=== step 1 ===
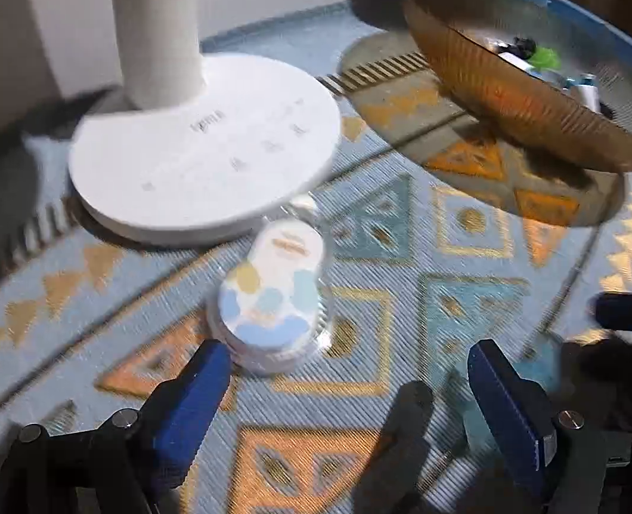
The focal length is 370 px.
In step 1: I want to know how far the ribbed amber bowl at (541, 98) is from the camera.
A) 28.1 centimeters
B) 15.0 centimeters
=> B
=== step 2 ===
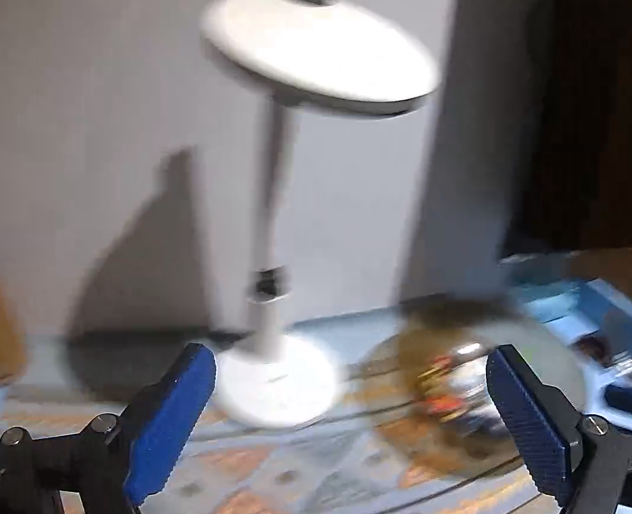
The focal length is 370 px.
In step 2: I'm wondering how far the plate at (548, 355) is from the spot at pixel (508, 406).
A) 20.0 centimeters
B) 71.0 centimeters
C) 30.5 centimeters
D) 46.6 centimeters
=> D
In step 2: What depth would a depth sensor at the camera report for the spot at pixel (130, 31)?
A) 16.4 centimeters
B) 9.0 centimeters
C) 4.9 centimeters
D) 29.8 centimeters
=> D
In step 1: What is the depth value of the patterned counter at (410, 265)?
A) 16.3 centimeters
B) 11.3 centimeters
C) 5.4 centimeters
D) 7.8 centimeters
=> A
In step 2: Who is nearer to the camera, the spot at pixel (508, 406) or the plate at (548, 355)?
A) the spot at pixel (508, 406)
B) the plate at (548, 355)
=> A
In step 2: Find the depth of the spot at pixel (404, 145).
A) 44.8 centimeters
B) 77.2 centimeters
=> A
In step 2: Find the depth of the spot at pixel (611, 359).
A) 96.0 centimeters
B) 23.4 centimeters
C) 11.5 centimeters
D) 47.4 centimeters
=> D
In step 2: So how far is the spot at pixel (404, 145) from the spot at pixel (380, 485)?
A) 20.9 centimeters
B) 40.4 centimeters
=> B
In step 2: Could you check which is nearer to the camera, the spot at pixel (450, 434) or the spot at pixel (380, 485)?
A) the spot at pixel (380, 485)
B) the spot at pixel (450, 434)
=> A
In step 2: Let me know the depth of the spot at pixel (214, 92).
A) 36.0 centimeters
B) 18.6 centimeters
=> A
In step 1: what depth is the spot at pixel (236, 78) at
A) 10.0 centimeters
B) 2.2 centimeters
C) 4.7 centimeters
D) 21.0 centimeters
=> D
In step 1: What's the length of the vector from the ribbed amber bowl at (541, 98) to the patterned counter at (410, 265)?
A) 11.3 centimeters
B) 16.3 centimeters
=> A
